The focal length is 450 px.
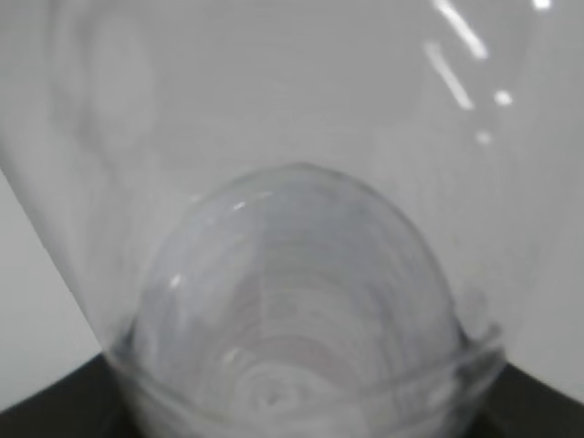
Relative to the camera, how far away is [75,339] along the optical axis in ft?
1.592

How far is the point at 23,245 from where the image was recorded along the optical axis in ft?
1.776

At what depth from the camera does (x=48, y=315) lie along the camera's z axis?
19.20 inches

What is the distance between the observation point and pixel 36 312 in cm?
47.8

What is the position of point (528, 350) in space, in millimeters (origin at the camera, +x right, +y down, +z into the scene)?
(181, 115, 349)

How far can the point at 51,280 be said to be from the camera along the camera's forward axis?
0.535 meters

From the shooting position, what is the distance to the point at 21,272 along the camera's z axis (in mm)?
510

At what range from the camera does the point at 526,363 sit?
1.140 feet

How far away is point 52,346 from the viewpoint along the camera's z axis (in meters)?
0.456

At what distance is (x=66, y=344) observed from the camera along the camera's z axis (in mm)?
471

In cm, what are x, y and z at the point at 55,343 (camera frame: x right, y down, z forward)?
(-24.4, 14.5, 46.2)
